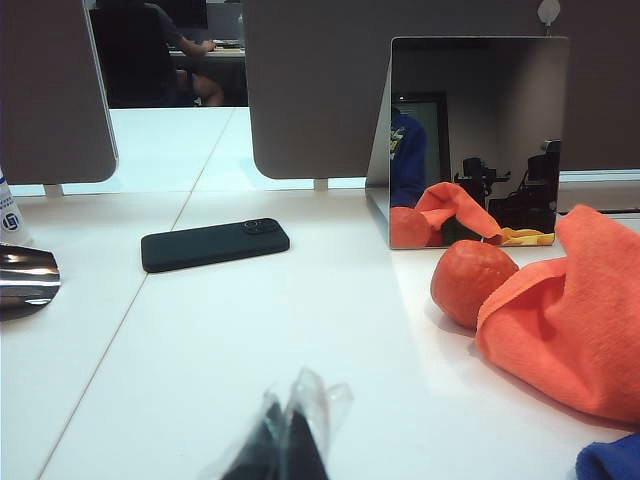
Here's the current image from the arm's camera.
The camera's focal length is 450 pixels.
What's your best estimate of how long the blue cloth at pixel [407, 180] is? Answer in cm. 10.0 centimetres
How wide is the blue cloth at pixel [407, 180] from the gripper's point of view? Answer in cm. 3.9 centimetres
Need the orange ball at pixel [472, 269]'s length. Answer in cm. 6.9 centimetres
For a 9 centimetres opening, is the orange ball at pixel [472, 269] narrow enough? Reply YES or NO. YES
Between the orange ball at pixel [472, 269] and the orange microfibre rag at pixel [445, 200], what's closest to the camera? the orange ball
What's the camera's distance to the blue cloth at pixel [407, 180]? Answer in cm. 51.7 centimetres
Straight-line distance, the blue cloth at pixel [407, 180] to the orange microfibre rag at pixel [445, 200]? Answer in cm. 5.1 centimetres
